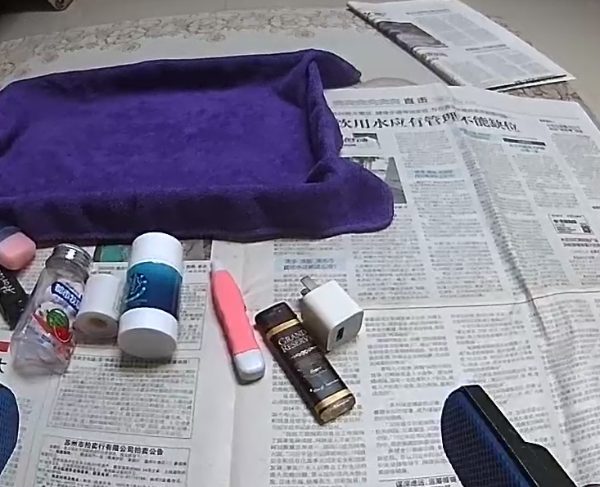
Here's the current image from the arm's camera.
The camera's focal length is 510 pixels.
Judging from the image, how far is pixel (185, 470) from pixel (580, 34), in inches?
86.6 inches

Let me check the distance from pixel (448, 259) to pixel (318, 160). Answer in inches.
5.1 inches

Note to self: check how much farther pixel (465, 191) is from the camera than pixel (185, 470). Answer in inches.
6.1 inches

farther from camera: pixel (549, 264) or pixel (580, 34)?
pixel (580, 34)

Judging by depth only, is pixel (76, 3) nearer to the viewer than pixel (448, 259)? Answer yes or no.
no

